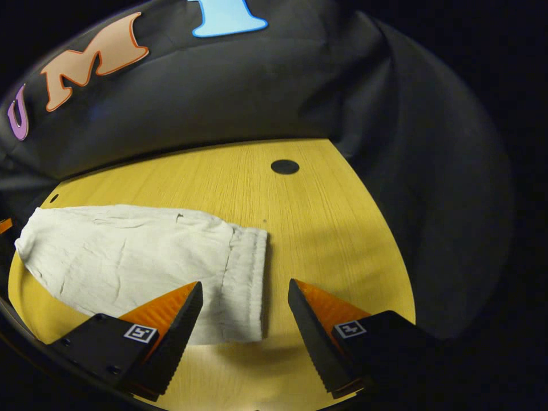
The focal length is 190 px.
Query: What's the straight distance from the spot at (268, 190) over to the spot at (264, 296)?
A. 301 mm
B. 189 mm
C. 118 mm
D. 481 mm
Result: B.
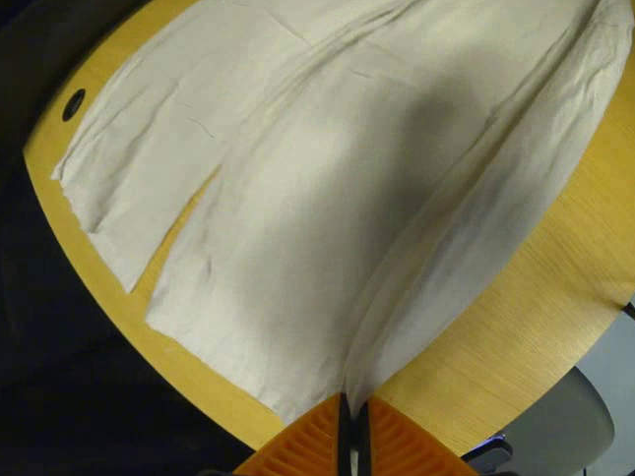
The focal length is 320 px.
Query: What's the straight distance from the spot at (255, 347) over to the spot at (355, 310)?
A. 21 mm
B. 93 mm
C. 44 mm
D. 195 mm
Result: B.
